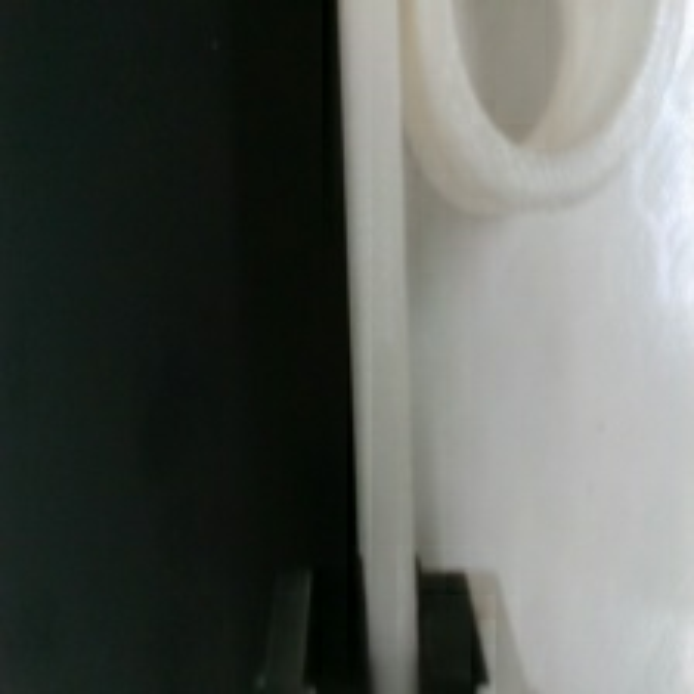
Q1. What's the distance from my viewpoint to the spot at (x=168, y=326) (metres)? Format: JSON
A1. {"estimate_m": 0.106}

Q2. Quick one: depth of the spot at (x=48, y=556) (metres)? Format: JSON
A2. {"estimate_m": 0.109}

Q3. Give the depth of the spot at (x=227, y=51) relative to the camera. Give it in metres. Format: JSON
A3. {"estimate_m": 0.102}

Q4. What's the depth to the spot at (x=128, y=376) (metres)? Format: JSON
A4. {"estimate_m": 0.107}

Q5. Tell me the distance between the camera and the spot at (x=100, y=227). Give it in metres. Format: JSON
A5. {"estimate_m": 0.105}

